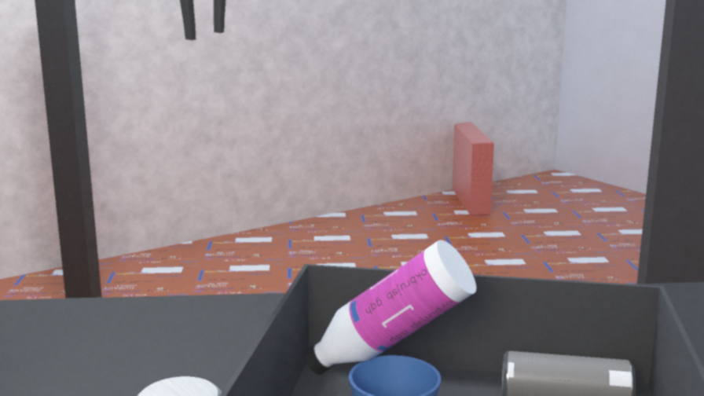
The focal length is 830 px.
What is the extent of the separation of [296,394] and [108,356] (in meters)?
0.252

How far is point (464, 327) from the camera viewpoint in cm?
95.3

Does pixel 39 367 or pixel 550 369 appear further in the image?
pixel 39 367

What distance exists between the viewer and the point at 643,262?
214.4 cm

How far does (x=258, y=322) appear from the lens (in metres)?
1.099

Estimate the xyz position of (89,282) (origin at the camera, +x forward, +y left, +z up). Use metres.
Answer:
(2.367, 0.745, -0.240)

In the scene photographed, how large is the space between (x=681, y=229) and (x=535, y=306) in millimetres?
1330

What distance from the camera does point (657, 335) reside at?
0.901 m

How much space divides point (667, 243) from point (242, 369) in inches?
65.07

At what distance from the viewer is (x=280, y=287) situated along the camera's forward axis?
285.5 cm

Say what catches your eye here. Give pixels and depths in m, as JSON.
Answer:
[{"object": "can", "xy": [566, 375], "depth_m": 0.864}, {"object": "bottle", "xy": [394, 308], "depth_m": 0.774}]

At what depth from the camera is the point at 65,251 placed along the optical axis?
2337 mm

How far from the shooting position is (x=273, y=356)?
829 millimetres

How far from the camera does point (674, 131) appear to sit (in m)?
2.030

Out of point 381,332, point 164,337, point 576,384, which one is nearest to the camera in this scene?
point 381,332

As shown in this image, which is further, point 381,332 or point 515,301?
point 515,301

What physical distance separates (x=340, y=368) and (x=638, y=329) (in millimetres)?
337

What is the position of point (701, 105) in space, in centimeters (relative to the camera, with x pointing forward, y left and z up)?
(201.6, -84.5, 22.3)
